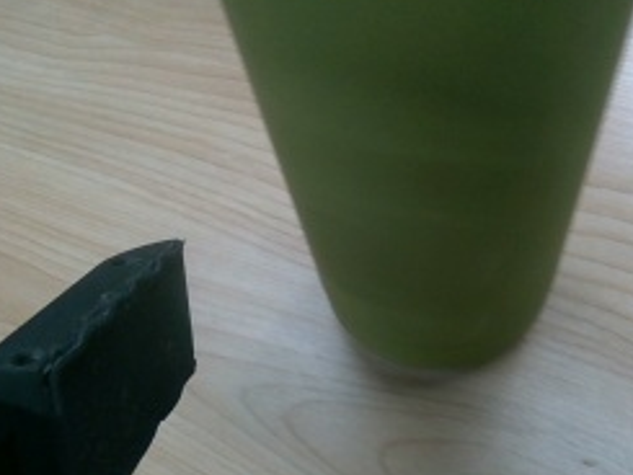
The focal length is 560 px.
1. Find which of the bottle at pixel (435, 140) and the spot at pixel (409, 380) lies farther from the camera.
spot at pixel (409, 380)
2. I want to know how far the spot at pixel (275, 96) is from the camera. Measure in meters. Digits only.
0.099
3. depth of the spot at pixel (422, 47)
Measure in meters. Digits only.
0.077
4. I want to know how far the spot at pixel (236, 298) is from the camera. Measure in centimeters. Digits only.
19.2
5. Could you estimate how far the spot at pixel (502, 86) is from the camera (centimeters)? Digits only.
8.2
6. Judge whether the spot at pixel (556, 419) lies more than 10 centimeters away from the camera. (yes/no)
Yes.
